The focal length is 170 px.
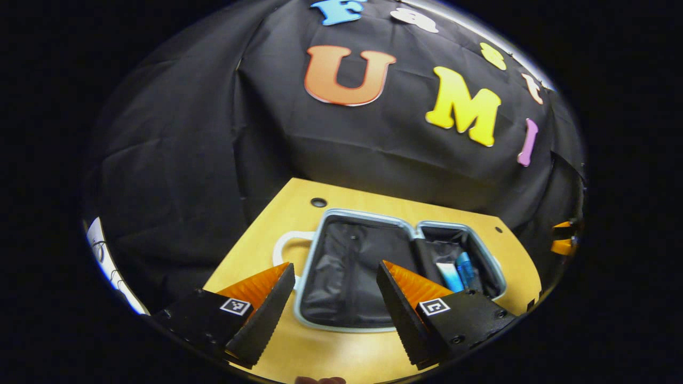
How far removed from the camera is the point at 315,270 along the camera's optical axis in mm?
244

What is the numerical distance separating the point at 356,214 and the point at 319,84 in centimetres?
47.1

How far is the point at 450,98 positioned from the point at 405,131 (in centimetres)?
23.8

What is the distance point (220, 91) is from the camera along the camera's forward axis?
32.9 centimetres

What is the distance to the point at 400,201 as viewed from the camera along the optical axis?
1.961 feet

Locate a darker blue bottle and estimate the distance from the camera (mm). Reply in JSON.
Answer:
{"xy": [466, 269], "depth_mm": 287}

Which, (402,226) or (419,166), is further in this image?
(419,166)

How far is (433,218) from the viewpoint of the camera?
531 millimetres

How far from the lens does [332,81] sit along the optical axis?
0.431m

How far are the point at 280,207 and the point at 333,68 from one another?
1.729 ft

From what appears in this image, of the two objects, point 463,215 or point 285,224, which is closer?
point 285,224

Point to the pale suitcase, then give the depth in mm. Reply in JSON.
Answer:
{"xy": [307, 277], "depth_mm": 217}

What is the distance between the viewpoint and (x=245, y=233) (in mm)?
317

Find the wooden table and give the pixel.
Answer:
[341, 357]

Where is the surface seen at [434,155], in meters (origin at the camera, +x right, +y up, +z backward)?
(0.329, 0.154, -0.520)

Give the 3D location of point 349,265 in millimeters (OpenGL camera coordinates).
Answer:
(15, -142, -269)

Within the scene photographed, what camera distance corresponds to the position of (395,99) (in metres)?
0.446

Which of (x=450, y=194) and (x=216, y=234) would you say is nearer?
(x=216, y=234)

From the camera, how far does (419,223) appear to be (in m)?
0.378

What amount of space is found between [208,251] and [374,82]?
0.895 metres
